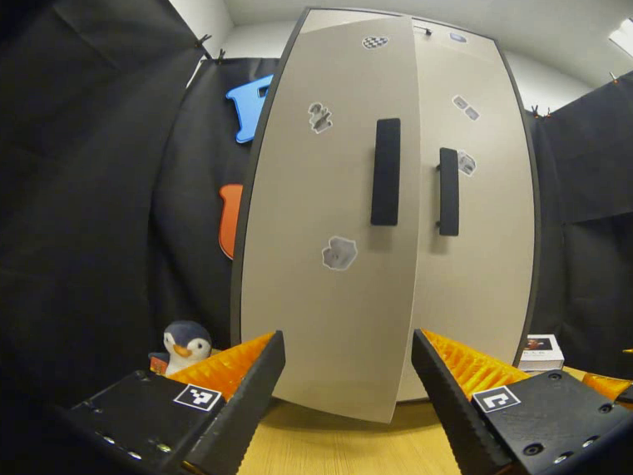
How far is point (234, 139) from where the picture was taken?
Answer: 824 millimetres
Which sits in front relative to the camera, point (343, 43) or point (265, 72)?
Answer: point (343, 43)
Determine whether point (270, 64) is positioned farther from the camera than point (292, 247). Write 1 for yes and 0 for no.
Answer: 1
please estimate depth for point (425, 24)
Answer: 329 millimetres
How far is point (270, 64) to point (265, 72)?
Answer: 69 millimetres
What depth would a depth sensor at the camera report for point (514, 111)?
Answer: 318 millimetres
